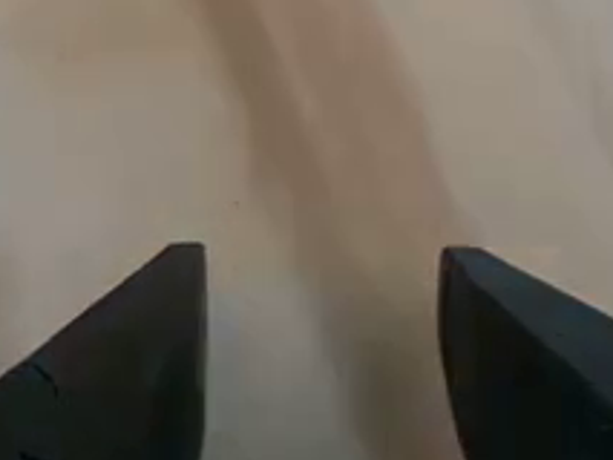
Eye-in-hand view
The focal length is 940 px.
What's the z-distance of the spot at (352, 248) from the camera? 0.122 m.
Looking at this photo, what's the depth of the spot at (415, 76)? 0.133 m.
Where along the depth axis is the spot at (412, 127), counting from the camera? 0.130 m.
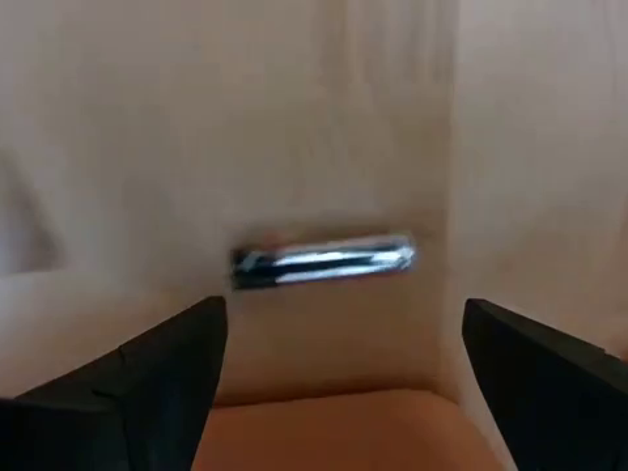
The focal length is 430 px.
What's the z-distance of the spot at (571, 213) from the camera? 0.105 m.
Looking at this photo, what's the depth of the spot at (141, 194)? 0.092 m.
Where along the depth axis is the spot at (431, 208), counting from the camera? 0.101 m.
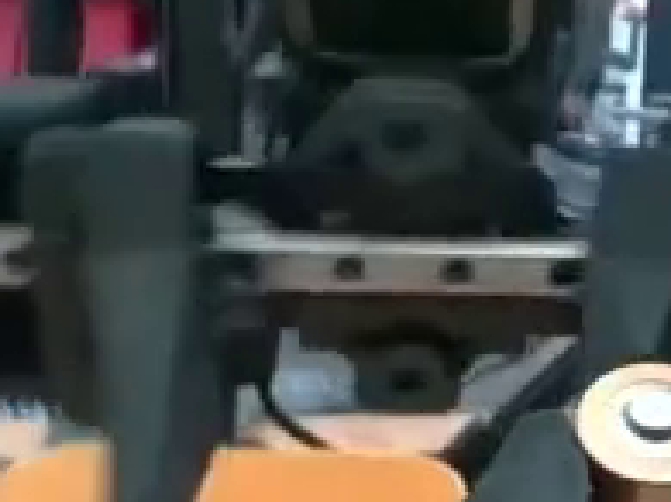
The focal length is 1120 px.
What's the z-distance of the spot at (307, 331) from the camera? 0.225 m.
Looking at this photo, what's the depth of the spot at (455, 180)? 0.208 m.
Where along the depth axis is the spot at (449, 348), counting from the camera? 0.225 m.
